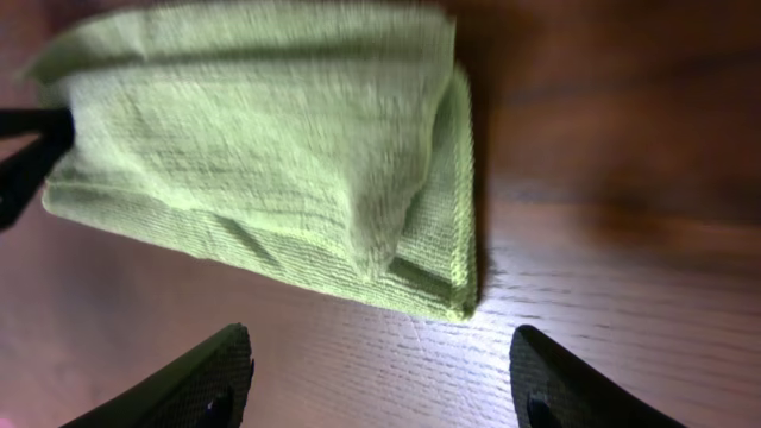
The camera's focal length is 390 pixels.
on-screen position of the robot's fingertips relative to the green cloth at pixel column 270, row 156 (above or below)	Below.
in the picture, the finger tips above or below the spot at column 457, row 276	Below.
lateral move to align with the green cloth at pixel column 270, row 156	Left: 4 cm.
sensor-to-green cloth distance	14 cm.
